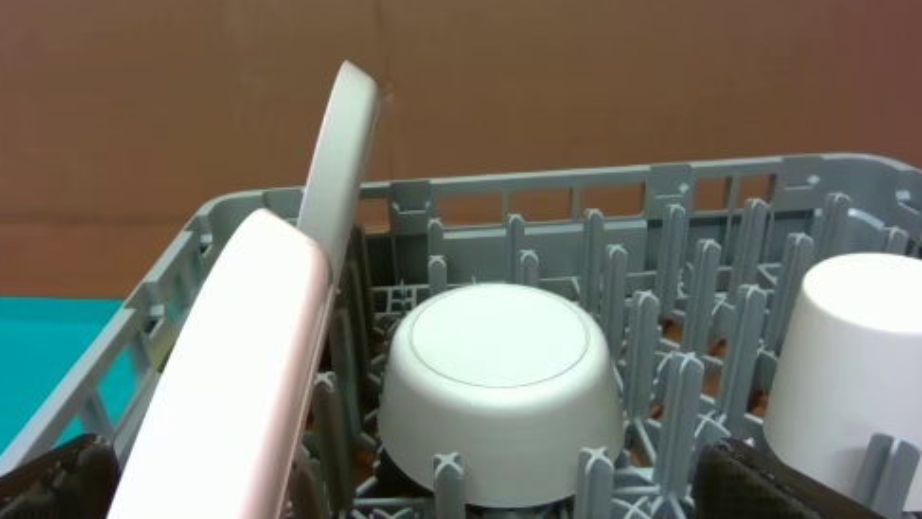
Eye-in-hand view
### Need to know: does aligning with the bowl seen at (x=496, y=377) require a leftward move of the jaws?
No

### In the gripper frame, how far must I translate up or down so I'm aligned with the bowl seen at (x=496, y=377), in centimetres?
Down 8.3 cm

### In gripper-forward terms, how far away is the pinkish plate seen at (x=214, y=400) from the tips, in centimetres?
1.4 cm

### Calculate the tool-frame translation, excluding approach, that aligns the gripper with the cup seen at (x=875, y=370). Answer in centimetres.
Right 17.6 cm, then down 6.7 cm

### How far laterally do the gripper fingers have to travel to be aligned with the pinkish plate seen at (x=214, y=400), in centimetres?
Left 3.3 cm

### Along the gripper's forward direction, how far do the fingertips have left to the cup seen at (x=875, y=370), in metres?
0.118 m

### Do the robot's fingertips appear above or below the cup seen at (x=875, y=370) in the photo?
Below

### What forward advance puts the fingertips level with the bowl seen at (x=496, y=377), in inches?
5.3 in

